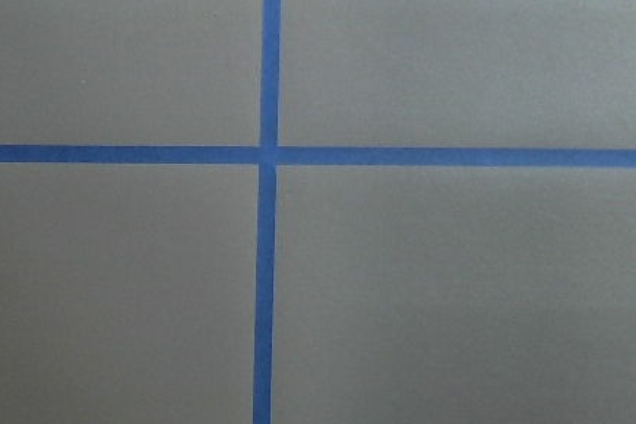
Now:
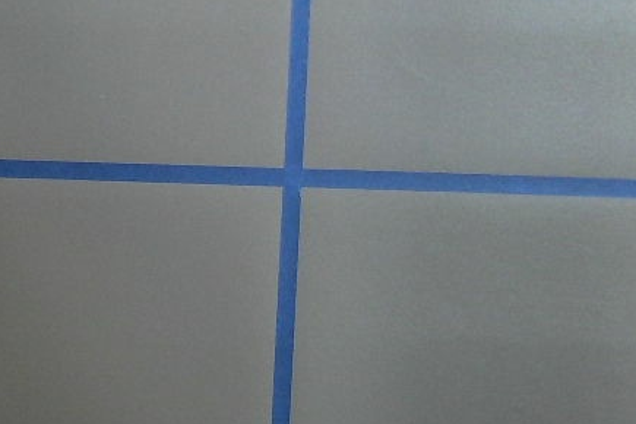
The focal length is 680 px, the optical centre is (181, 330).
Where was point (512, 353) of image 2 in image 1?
[484, 320]
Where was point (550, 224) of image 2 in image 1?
[517, 194]
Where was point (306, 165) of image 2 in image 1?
[280, 143]
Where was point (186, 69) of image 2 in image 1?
[162, 53]
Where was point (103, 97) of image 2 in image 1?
[83, 82]
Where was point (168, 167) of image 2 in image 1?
[148, 148]
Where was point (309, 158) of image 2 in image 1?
[283, 136]
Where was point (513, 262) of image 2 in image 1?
[483, 232]
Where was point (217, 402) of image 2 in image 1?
[200, 375]
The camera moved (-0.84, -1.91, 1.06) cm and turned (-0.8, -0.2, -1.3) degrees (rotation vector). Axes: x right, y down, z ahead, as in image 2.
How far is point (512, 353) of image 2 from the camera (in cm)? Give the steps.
In image 1: (484, 320)
Lens distortion: small
With the camera's turn undone = (484, 320) rotated by (0.8, 0.2, 1.3) degrees = (487, 317)
Parallax in y = 317 - 353 = -36 px
Pixels from centre = 317 - 330 = -13 px
Depth = (focal length · move down - pixels from centre · move ahead) / parallax = (680 · (-1.91) - (-13) · 1.06) / (-36) = (-1298.8 - (-13.78)) / (-36) = -1285.02 / (-36) = 35.7 cm
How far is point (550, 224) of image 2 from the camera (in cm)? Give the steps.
In image 1: (517, 194)
Lens distortion: small
With the camera's turn undone = (517, 194) rotated by (0.8, 0.2, 1.3) degrees = (524, 192)
Parallax in y = 192 - 224 = -32 px
Pixels from centre = 192 - 330 = -138 px
Depth = (focal length · move down - pixels from centre · move ahead) / parallax = (680 · (-1.91) - (-138) · 1.06) / (-32) = (-1298.8 - (-146.28)) / (-32) = -1152.52 / (-32) = 36.0 cm
